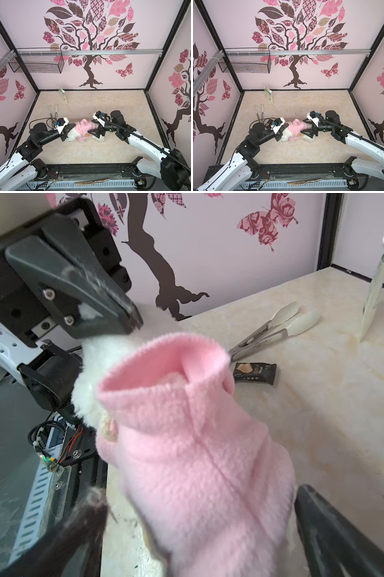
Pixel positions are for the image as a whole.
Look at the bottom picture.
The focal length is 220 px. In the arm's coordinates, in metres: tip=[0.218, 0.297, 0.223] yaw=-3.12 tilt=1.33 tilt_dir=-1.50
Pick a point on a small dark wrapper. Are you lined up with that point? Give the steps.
Small dark wrapper: pixel (254, 372)
Spot straight below the gripper: (197, 498)
Gap right in the image: about 0.074 m
Gap up in the image: about 0.277 m
Image right, in the arm's axes = (cos(yaw), sin(yaw)) = (cos(-3.12), sin(-3.12)) = (-1.000, -0.022)
Image up, in the arm's axes = (-sin(yaw), cos(yaw)) = (0.022, -1.000)
Move = gap right * image right + gap up * image up = 0.074 * (-1.000, -0.022) + 0.277 * (0.022, -1.000) = (-0.068, -0.279) m
Goal = tip + move = (0.218, 0.297) + (-0.068, -0.279) = (0.150, 0.018) m
Length of the move = sqrt((-0.068)^2 + (-0.279)^2) = 0.287 m
Lined up (within 0.02 m)? 0.287 >= 0.02, so no
